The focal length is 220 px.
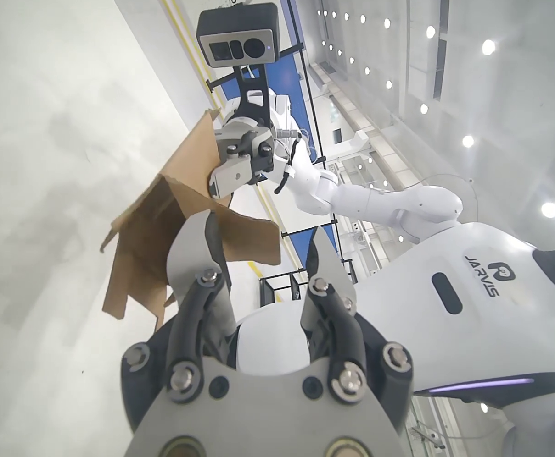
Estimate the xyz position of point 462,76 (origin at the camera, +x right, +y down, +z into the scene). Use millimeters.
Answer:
(2864, -2356, 3280)

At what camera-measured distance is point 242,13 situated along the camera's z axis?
0.170m

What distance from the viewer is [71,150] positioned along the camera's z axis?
25.8 cm

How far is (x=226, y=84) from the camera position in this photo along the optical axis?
2.687m

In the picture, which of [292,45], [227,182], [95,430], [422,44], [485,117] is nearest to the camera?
[227,182]

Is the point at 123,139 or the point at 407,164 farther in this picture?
the point at 407,164

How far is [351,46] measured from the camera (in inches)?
215.84

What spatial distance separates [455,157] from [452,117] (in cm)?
70.9

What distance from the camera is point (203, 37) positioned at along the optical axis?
0.173 metres

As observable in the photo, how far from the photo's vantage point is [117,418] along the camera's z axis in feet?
0.736

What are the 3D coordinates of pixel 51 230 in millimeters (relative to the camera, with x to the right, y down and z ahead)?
(-243, 2, 215)

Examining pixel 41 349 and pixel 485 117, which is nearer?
pixel 41 349

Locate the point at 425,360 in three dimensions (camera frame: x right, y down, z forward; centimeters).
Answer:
(22.7, 20.3, 32.5)

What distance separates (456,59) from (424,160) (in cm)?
183.8

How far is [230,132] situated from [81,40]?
32.9 cm

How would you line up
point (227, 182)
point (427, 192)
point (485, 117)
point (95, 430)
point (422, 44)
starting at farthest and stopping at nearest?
point (422, 44) → point (485, 117) → point (427, 192) → point (95, 430) → point (227, 182)

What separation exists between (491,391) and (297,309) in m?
0.347

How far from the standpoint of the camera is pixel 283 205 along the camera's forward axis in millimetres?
4150

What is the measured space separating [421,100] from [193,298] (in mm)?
5562

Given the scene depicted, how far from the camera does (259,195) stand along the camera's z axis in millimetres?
3719

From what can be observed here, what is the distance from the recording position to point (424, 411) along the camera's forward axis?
406.9 centimetres

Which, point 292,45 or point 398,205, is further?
point 292,45

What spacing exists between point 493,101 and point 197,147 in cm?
451.7
